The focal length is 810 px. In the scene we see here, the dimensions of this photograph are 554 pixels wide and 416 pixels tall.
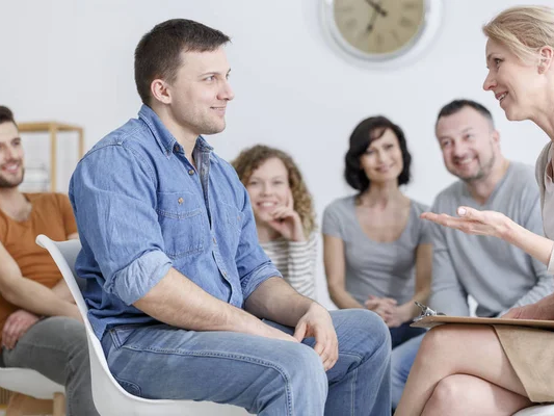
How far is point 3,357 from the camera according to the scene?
2.53 m

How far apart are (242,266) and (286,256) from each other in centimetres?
103

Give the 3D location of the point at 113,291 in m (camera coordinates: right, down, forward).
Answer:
(-0.33, 0.17, 1.61)

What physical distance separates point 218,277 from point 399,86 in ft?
9.31

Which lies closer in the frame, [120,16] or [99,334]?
[99,334]

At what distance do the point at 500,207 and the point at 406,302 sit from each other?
53cm

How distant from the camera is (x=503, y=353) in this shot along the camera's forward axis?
158 centimetres

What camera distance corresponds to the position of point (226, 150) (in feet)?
14.6

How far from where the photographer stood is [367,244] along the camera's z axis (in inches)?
123

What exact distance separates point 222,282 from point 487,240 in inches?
55.3

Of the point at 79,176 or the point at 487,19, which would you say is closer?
the point at 79,176

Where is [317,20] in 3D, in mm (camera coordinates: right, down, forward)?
(223, -1032, 4431)

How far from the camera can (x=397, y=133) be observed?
10.6 ft

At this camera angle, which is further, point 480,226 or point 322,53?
point 322,53

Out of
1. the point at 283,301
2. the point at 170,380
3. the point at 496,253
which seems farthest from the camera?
the point at 496,253

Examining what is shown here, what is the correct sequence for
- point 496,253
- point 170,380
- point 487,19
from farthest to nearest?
point 487,19, point 496,253, point 170,380

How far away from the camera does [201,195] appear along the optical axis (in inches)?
71.5

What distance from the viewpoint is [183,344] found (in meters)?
1.58

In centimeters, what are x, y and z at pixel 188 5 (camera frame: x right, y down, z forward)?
(-49, -112, 448)

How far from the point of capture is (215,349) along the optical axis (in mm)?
1543

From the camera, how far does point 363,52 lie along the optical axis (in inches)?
173

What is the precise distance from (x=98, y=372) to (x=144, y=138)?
19.9 inches

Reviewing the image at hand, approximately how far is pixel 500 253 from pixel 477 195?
0.79 ft
